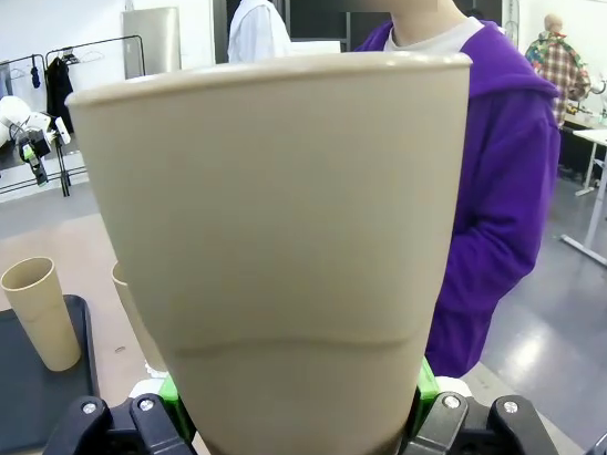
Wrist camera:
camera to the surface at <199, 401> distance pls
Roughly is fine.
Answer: It's 9 centimetres away.
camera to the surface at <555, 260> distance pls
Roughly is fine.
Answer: It's 244 centimetres away.
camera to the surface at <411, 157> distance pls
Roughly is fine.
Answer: It's 6 centimetres away.
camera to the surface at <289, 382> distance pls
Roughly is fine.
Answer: It's 8 centimetres away.
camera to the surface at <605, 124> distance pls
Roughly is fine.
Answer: It's 340 centimetres away.
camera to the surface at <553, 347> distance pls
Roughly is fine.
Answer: It's 171 centimetres away.
